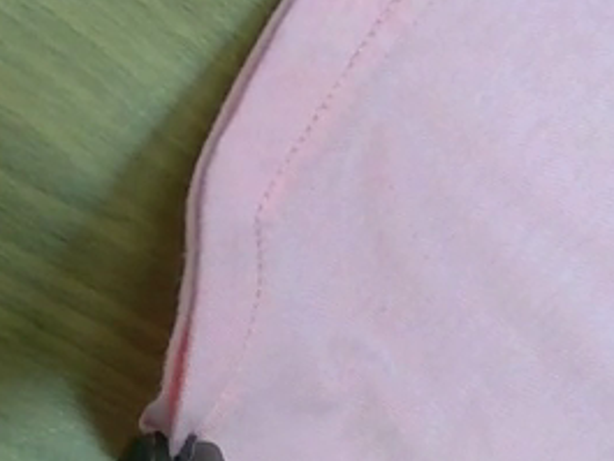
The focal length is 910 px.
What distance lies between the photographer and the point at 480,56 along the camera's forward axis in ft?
0.614

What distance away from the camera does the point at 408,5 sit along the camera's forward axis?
0.587 ft

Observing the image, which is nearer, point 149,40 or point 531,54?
point 149,40

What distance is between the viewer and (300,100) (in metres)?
0.171

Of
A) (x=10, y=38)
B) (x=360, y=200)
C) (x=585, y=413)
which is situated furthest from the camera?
(x=585, y=413)

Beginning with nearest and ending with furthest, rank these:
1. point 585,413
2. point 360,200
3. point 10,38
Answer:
point 10,38, point 360,200, point 585,413

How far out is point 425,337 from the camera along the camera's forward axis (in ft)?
0.629

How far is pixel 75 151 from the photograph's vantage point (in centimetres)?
15.7

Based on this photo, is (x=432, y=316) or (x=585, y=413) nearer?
(x=432, y=316)

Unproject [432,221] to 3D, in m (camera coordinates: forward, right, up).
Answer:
(0.188, 0.025, 0.001)

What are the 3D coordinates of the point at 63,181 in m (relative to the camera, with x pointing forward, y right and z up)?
(0.156, -0.042, 0.008)

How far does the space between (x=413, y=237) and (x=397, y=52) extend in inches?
1.41

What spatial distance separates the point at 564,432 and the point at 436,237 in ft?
0.205

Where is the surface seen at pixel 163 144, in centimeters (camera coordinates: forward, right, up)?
(16.4, -2.6, 1.5)

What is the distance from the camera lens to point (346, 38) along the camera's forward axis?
174mm

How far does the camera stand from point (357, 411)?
0.187 metres

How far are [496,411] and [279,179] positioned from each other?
7.6 centimetres

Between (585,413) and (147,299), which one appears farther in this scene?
(585,413)

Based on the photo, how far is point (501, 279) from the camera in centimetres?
19.7

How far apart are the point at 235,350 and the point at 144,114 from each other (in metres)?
0.046

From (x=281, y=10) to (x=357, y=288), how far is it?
0.054 m

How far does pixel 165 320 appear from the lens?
17.0 cm

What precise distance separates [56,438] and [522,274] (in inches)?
4.06
